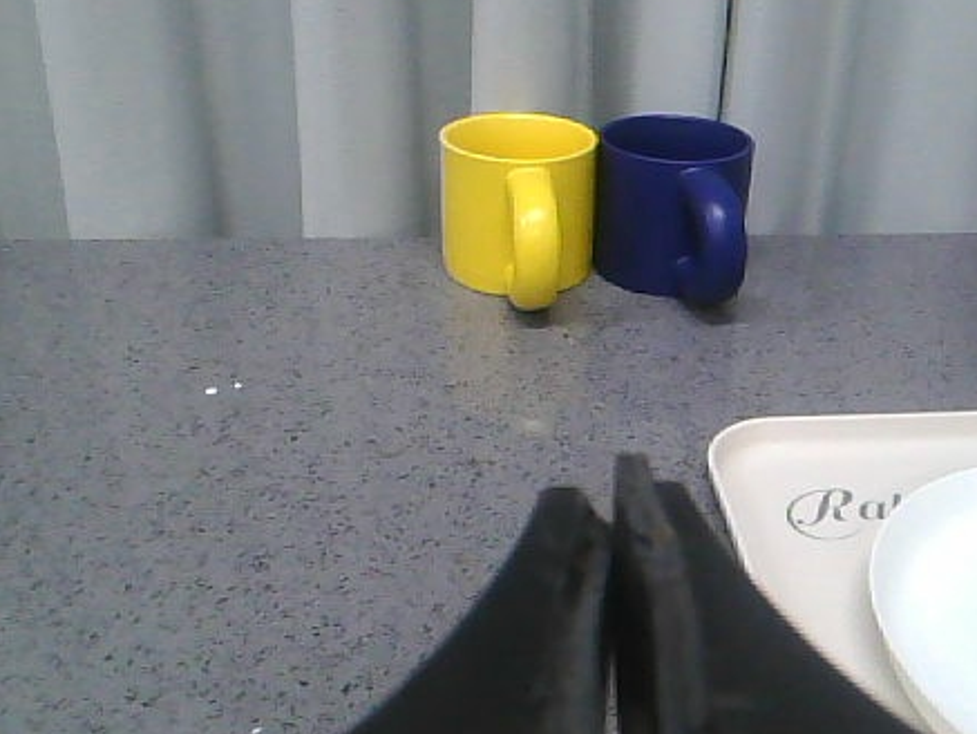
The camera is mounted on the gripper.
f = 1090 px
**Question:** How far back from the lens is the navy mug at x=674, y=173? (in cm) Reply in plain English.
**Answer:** The navy mug at x=674, y=173 is at a depth of 57.9 cm.

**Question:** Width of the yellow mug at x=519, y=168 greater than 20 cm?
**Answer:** No.

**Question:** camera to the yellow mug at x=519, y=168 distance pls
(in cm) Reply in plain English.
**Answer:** The range from the camera to the yellow mug at x=519, y=168 is 57.5 cm.

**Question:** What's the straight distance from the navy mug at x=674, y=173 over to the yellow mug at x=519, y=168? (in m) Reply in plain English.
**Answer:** The straight-line distance between the navy mug at x=674, y=173 and the yellow mug at x=519, y=168 is 0.081 m.

